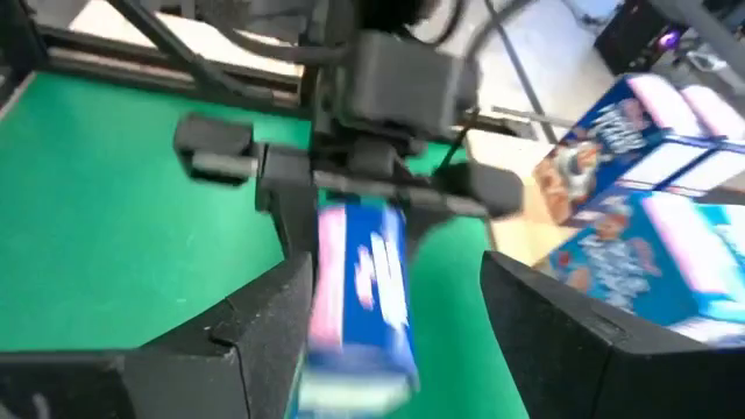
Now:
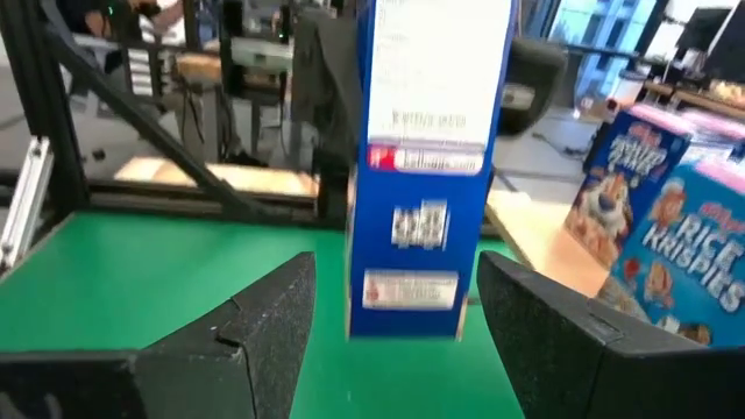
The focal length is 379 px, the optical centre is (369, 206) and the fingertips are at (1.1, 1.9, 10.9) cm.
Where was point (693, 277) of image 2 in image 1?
[601, 288]
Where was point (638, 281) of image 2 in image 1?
[564, 271]
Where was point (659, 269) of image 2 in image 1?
[583, 273]
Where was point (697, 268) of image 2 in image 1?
[610, 284]
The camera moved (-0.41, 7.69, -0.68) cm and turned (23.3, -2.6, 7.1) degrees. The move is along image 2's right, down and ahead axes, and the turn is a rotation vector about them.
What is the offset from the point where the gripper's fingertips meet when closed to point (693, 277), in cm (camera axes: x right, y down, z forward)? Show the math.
In image 1: (601, 288)
Lens distortion: small
Corrected for the turn = (601, 288) rotated by (-23.3, 2.6, -7.1) degrees = (692, 442)
Shift in y = 442 - 277 = 165 px
Pixels from centre = 442 - 206 = 236 px
Depth = (focal length * move down - pixels from centre * move ahead) / shift = (379 * 7.69 - 236 * (-0.68)) / 165 = (2914.51 - (-160.48)) / 165 = 3074.99 / 165 = 18.6 cm
Right of the camera ~ 16.1 cm
Down from the camera ~ 3.5 cm
Offset = (right, down, depth) - fingertips = (16.1, 3.5, 18.6) - (1.1, 1.9, 10.9) = (15.0, 1.6, 7.7) cm
Is that point where the fingertips would close? no
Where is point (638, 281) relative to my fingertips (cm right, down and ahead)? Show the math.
In image 1: (564, 271)
Lens distortion: small
Corrected for the turn = (564, 271) rotated by (-23.3, 2.6, -7.1) degrees = (639, 423)
Shift in y = 423 - 281 = 142 px
Pixels from centre = 423 - 206 = 217 px
Depth = (focal length * move down - pixels from centre * move ahead) / shift = (379 * 7.69 - 217 * (-0.68)) / 142 = (2914.51 - (-147.56)) / 142 = 3062.07 / 142 = 21.6 cm
Right of the camera ~ 15.6 cm
Down from the camera ~ 4.3 cm
Offset = (right, down, depth) - fingertips = (15.6, 4.3, 21.6) - (1.1, 1.9, 10.9) = (14.5, 2.4, 10.7) cm
Is that point where the fingertips would close? no
